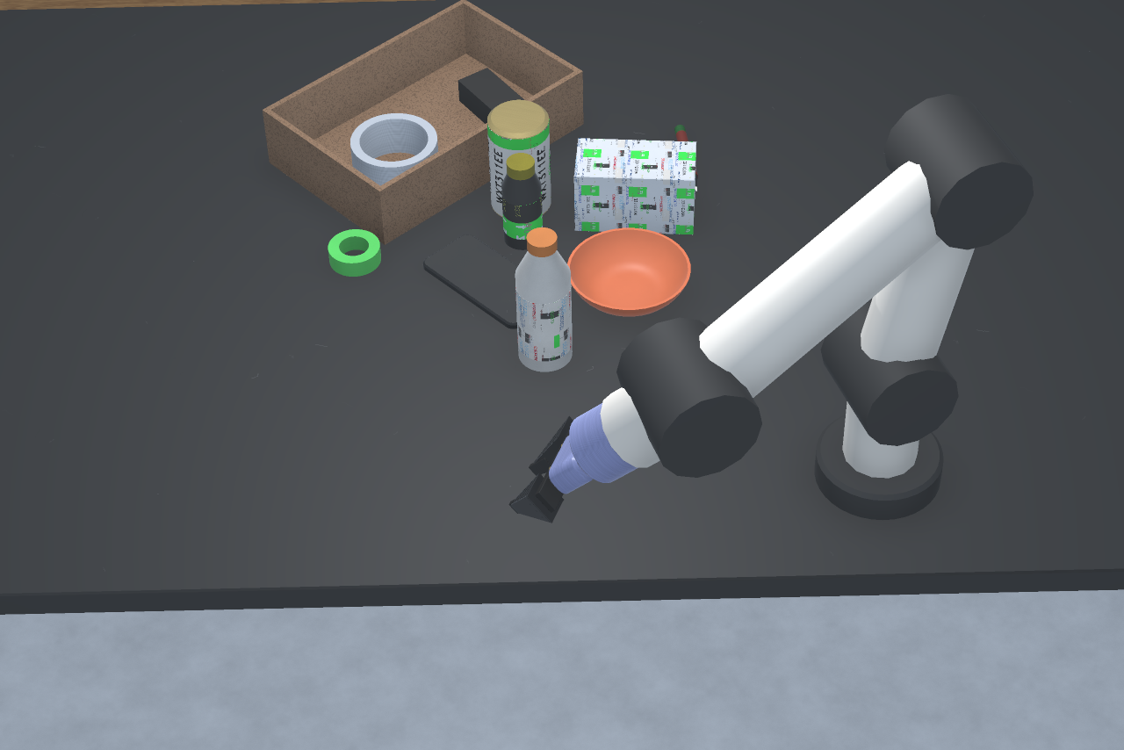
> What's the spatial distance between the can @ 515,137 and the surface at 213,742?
0.9 m
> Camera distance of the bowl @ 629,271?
2.4 m
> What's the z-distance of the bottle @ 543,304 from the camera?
2.3 m
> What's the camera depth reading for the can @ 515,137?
2.4 m
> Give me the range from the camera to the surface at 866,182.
2.6 m
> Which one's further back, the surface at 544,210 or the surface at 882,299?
the surface at 544,210
